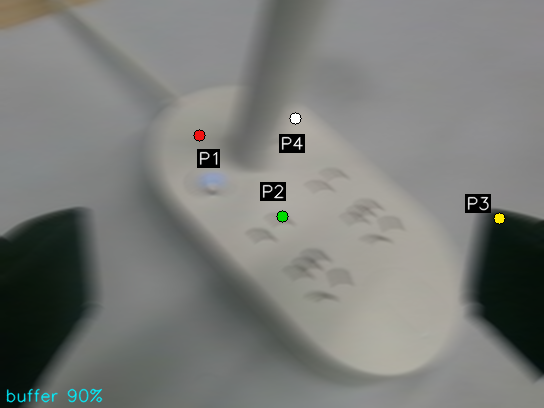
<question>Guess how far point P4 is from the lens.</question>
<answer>23.5 cm</answer>
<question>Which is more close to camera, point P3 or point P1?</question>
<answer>point P3</answer>
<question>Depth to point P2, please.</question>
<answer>19.9 cm</answer>
